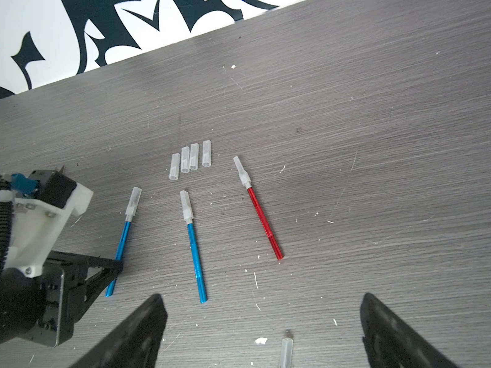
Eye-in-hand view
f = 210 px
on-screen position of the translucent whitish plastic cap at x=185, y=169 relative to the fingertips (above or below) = above
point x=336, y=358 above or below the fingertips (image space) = below
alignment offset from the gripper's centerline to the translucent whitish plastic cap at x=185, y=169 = left 125 mm, down 32 mm
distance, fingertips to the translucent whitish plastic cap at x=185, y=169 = 262 mm
